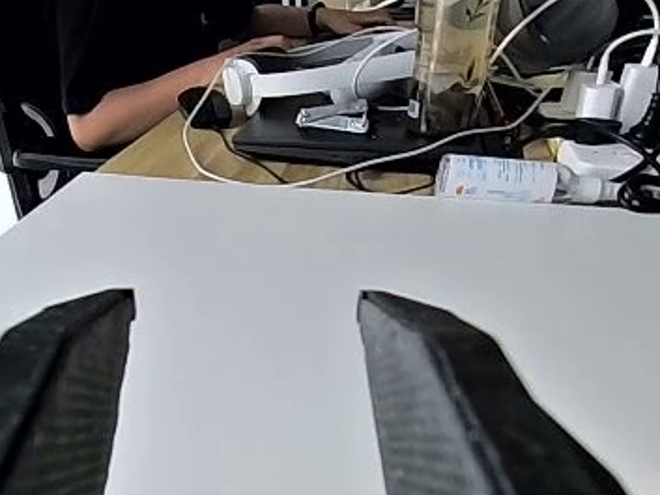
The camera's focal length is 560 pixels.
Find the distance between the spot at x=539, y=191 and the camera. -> 504 mm.
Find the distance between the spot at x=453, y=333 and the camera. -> 74 mm.
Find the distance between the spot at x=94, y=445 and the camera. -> 73 mm.
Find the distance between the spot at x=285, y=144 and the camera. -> 615 mm.
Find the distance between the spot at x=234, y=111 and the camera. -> 725 mm.
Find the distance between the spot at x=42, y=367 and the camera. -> 63 mm.
